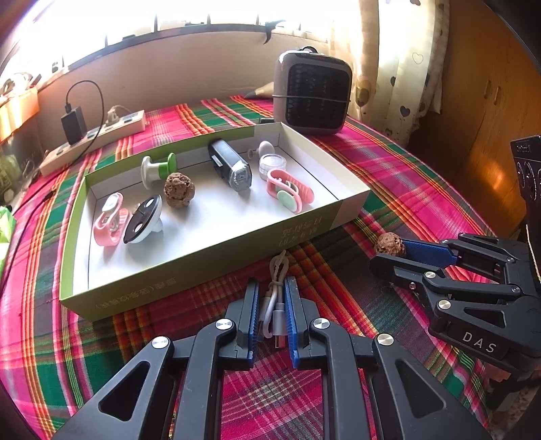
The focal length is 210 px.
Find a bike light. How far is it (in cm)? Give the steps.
Position in the image: (230, 166)
Opposite edges: (219, 175), (240, 155)
Size in pixels = √((240 − 219)² + (175 − 155)²) = 29 px
Real size ≈ 2.7 cm
Distance = focal length × real size ÷ size in pixels = 210 × 2.7 ÷ 29 = 19.6 cm
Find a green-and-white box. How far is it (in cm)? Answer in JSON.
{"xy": [203, 267], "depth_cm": 11.6}
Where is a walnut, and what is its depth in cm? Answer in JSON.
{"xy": [389, 243], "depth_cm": 13.2}
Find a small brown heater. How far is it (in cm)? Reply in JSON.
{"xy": [313, 98], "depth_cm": 25.0}
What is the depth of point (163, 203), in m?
0.175
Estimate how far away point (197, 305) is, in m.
0.121
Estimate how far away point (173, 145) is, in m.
0.189
